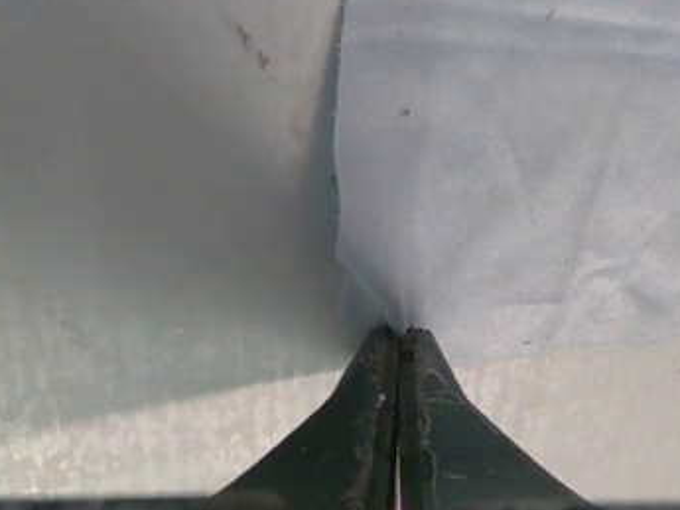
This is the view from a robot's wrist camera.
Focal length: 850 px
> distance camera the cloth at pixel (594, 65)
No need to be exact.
about 5 inches
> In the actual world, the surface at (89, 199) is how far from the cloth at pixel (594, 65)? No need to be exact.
about 3 inches
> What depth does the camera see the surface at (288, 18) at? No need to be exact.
about 4 inches
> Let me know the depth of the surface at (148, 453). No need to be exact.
about 6 inches
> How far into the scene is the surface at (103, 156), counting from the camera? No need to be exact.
about 5 inches
